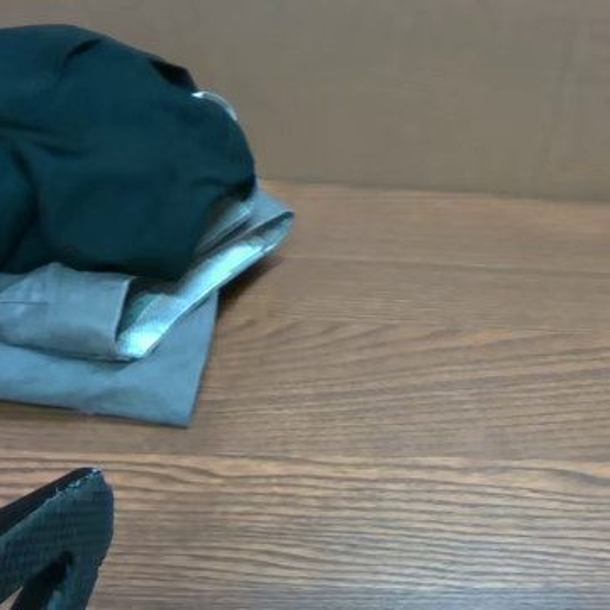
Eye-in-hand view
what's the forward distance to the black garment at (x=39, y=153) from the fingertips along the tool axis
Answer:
9.3 in
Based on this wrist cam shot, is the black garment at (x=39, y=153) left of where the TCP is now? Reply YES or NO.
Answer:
YES
